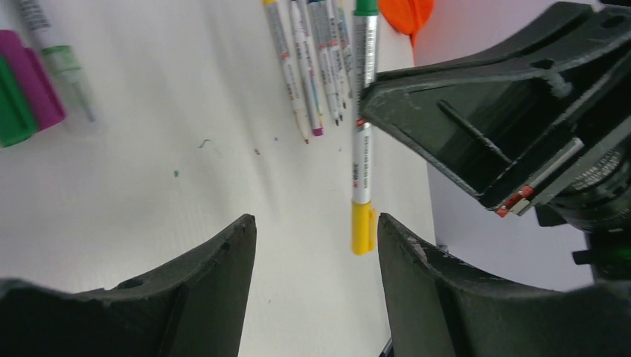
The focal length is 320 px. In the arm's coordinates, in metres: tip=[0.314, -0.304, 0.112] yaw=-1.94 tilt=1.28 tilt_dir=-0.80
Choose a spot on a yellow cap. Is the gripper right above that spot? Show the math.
Yellow cap: at (362, 227)
Spot straight below the gripper: (190, 224)
Offset right in the image ≈ 0.039 m
Offset up in the image ≈ -0.003 m
Image right, in the arm's axes = (cos(yaw), sin(yaw)) = (cos(-1.94), sin(-1.94)) = (-0.361, -0.933)
Image up, in the arm's axes = (-sin(yaw), cos(yaw)) = (0.933, -0.361)
Move = offset right × image right + offset up × image up = 0.039 × (-0.361, -0.933) + (-0.003) × (0.933, -0.361) = (-0.017, -0.035) m
Target = tip + move = (0.314, -0.304) + (-0.017, -0.035) = (0.297, -0.339) m
Distance to move = √((-0.017)² + (-0.035)²) = 0.039 m
Lined up (within 0.02 m)? 0.039 ≥ 0.02, so no
